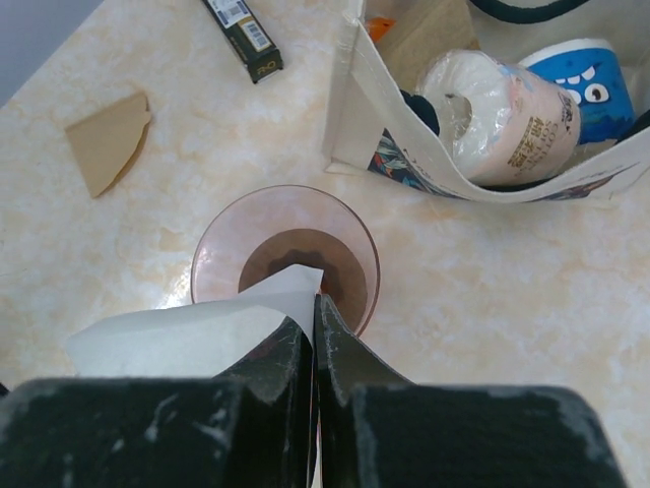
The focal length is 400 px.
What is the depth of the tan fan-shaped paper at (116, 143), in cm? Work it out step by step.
Physical size ≈ 9.8 cm
Endpoints: (77, 164), (144, 130)
Size in pixels = √((144 - 77)² + (164 - 130)²) = 75 px
Distance from the camera = focal length · physical size / size in pixels = 400 · 9.8 / 75 = 52.3 cm
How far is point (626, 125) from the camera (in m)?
0.360
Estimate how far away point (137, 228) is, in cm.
48.5
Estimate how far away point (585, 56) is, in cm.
37.3
